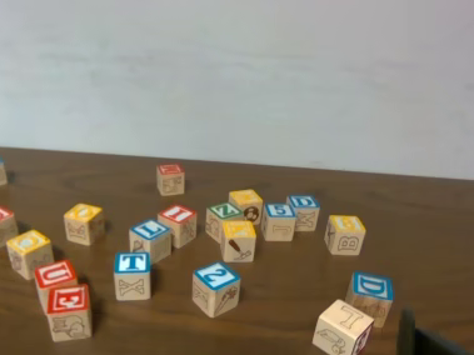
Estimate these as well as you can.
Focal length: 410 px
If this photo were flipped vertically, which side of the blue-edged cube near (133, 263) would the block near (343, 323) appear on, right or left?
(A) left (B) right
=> B
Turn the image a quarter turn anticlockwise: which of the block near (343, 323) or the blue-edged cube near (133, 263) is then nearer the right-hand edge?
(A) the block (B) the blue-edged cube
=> A
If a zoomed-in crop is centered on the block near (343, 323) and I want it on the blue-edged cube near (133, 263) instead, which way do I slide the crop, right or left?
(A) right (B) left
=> B
